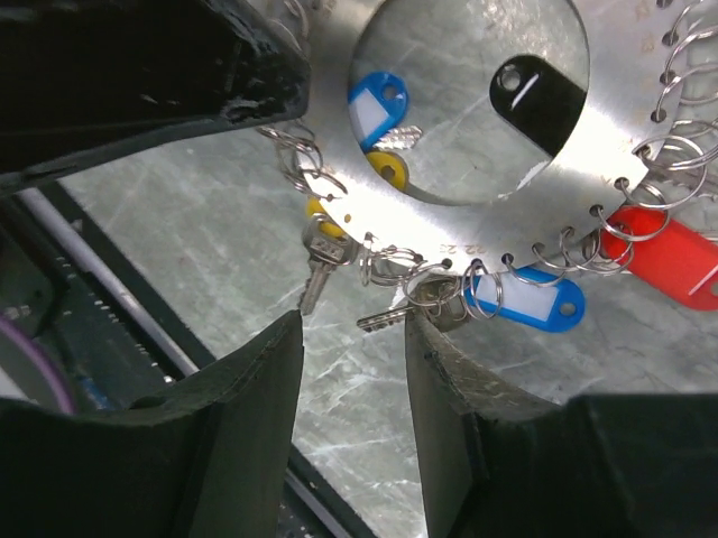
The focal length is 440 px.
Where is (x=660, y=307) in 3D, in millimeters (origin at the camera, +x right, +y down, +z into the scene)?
(107, 15, 159)

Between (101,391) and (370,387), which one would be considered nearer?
(370,387)

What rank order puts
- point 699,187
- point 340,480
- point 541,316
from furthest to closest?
point 340,480, point 541,316, point 699,187

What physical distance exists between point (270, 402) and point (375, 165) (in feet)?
0.365

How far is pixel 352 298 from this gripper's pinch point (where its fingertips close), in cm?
5.6

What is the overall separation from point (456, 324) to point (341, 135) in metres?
0.093

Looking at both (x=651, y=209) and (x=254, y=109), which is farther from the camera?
(x=651, y=209)

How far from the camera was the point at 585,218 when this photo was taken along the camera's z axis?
0.155m

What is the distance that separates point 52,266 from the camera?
0.276 meters

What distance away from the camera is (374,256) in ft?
0.637

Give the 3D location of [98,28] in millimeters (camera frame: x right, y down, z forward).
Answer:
(-40, -35, 64)

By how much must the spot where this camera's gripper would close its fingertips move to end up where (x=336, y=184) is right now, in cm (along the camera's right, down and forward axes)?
(-0.8, -5.3, 3.5)

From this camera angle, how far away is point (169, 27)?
6.9 cm

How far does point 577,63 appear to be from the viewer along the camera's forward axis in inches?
5.90

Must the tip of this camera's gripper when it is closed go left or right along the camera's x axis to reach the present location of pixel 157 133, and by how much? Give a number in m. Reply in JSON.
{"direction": "left", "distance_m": 0.033}

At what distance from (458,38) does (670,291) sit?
11.8 centimetres

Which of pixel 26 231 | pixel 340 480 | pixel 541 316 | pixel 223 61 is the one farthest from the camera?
pixel 26 231

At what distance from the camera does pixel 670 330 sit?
0.160m

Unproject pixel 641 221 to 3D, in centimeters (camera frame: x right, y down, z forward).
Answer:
(9.5, -1.6, 15.2)

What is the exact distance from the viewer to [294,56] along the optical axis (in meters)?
0.083

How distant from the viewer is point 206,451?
2.52 inches

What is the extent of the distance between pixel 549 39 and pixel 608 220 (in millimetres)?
66

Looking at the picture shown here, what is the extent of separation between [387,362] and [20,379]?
0.284 metres

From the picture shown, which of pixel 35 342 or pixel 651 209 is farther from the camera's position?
pixel 35 342

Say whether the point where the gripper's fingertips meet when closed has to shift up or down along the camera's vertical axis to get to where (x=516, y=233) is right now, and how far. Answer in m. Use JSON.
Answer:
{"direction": "up", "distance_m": 0.031}

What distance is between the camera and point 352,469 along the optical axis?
0.759 feet

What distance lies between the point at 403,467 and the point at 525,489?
0.191m
